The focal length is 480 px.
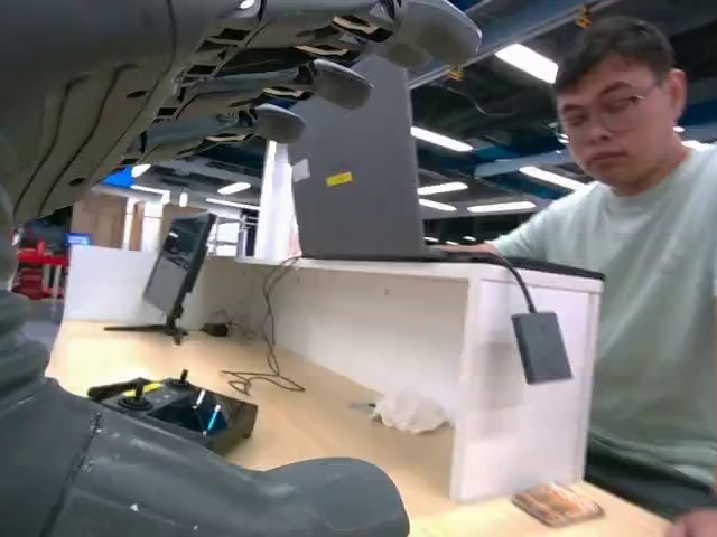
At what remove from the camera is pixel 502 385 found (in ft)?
1.756

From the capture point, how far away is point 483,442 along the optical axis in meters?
0.525

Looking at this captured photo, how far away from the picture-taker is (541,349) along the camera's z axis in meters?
0.488

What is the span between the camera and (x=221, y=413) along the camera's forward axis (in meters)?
0.550

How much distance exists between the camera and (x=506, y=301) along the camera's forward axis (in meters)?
0.535

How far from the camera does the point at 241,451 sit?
553 millimetres

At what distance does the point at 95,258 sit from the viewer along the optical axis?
1316 mm

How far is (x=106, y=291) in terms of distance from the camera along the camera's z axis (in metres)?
1.326
